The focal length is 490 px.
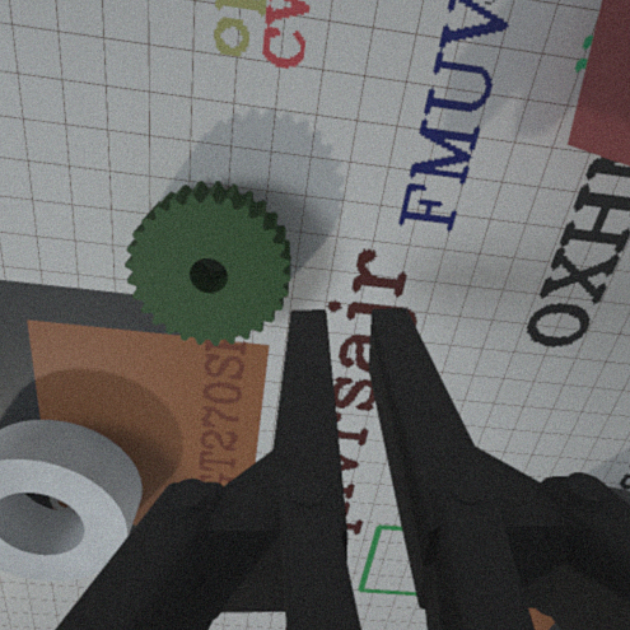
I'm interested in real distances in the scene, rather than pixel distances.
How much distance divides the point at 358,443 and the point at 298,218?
89 mm

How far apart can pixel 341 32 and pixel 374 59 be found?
1.0 centimetres

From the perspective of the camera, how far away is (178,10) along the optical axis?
116 millimetres

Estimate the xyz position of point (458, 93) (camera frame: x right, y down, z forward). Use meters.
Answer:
(0.038, -0.058, 0.128)

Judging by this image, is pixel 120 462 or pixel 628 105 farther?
pixel 120 462

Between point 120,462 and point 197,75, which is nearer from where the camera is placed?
point 197,75

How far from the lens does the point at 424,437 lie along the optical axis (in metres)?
0.076

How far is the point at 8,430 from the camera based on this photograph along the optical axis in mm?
171

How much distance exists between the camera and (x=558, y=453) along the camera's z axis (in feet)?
0.625

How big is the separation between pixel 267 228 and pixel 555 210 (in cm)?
8.4

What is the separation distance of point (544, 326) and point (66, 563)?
7.43 inches

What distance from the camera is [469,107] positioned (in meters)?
0.130

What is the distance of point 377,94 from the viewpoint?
0.127m

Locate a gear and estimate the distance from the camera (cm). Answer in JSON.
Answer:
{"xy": [200, 287], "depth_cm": 13.7}

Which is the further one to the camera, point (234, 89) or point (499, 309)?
point (499, 309)

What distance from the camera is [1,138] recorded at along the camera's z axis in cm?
12.8

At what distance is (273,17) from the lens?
11.8 cm

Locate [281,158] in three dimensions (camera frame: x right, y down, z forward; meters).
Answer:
(-0.009, -0.043, 0.134)
